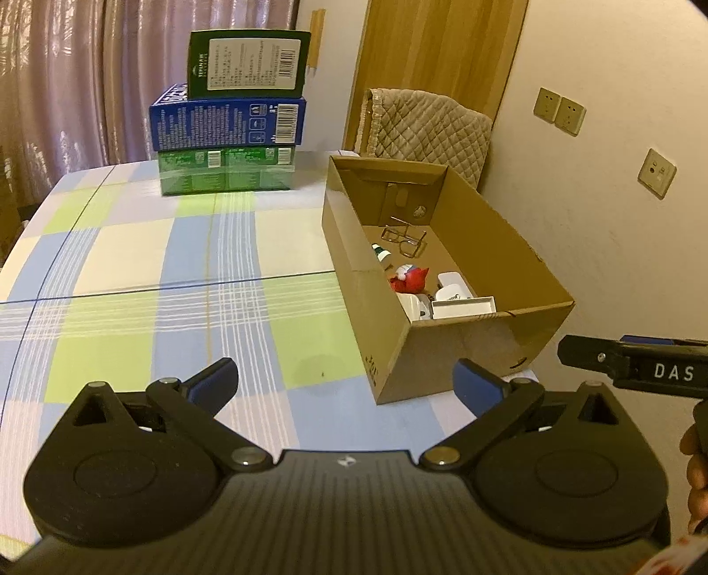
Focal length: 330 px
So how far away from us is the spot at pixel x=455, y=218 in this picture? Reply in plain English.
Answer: The spot at pixel x=455, y=218 sits 52.8 centimeters from the camera.
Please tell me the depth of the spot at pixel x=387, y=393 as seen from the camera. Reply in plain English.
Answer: The picture puts the spot at pixel x=387, y=393 at a depth of 31.8 centimeters.
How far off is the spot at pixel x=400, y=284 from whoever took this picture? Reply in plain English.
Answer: The spot at pixel x=400, y=284 lies at roughly 42.5 centimeters from the camera.
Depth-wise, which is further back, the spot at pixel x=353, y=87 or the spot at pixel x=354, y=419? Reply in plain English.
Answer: From the camera's viewpoint, the farther of the spot at pixel x=353, y=87 and the spot at pixel x=354, y=419 is the spot at pixel x=353, y=87.
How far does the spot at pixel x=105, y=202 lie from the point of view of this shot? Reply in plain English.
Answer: In camera coordinates, the spot at pixel x=105, y=202 has a depth of 52.3 centimeters.
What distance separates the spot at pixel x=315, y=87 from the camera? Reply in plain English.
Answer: The spot at pixel x=315, y=87 lies at roughly 99.0 centimeters from the camera.
